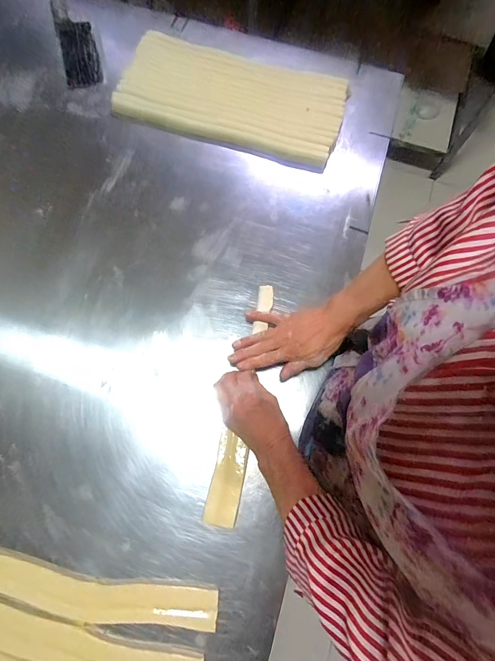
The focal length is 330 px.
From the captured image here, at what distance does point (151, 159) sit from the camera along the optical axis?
0.64 m

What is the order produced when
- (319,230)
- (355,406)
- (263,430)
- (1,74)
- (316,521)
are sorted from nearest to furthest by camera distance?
1. (355,406)
2. (316,521)
3. (263,430)
4. (319,230)
5. (1,74)

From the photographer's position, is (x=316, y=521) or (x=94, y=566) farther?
(x=94, y=566)

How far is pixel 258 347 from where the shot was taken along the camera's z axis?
0.50 meters

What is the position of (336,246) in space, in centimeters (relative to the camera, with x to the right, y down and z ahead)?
(16.0, -15.0, 59.4)

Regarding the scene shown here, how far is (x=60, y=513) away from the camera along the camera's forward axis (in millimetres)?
459

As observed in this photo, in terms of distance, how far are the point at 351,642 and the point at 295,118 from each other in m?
0.78

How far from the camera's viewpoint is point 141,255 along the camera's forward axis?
58.2cm

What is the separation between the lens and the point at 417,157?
1.64 metres

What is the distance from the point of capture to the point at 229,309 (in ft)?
1.83

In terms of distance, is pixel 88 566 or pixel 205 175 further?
pixel 205 175

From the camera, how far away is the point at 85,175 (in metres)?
0.63

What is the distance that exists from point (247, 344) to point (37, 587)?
419 mm

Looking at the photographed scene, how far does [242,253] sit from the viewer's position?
58.6 cm

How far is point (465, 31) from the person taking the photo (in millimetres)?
1677

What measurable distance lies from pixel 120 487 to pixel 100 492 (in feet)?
0.09

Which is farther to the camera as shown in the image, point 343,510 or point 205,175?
point 205,175

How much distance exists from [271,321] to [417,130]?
163.0 centimetres

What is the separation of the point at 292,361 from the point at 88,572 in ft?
1.28

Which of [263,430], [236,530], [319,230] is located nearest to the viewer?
[263,430]

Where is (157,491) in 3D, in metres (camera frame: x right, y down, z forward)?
(-0.126, 0.226, 0.469)

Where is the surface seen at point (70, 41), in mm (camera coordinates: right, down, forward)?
(-383, -626, 724)

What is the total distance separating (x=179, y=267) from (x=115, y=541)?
419mm
